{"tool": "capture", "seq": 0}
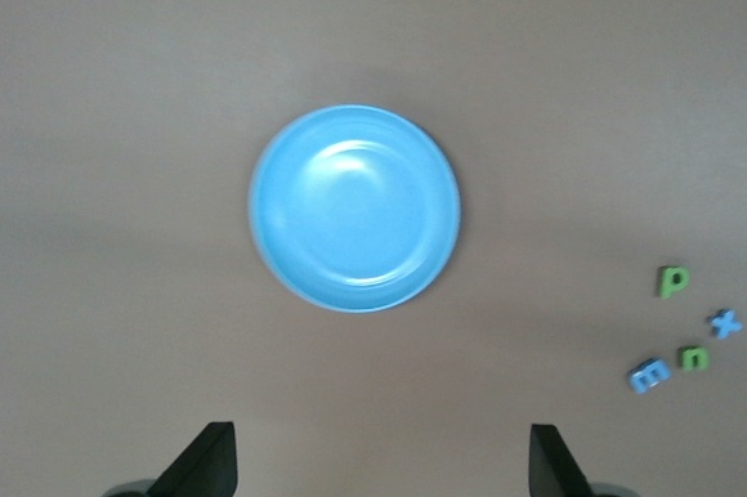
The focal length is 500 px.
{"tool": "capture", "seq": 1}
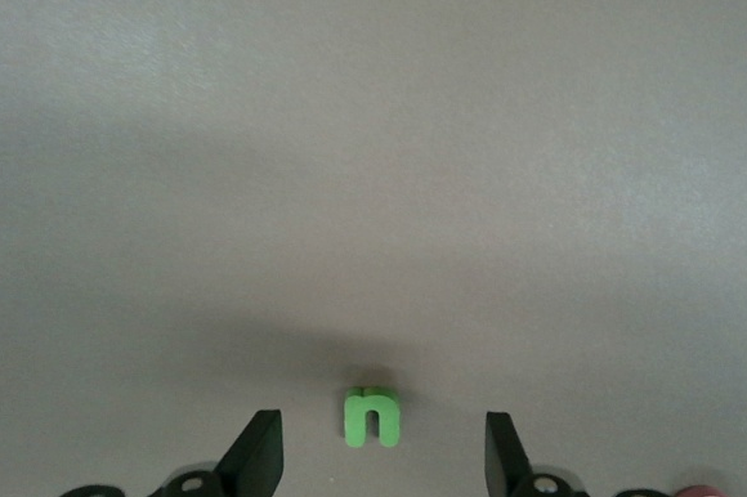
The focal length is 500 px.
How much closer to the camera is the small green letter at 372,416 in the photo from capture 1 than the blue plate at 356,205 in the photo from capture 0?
0.279 m
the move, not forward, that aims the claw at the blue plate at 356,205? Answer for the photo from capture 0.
Left by 0.047 m, then up by 0.090 m
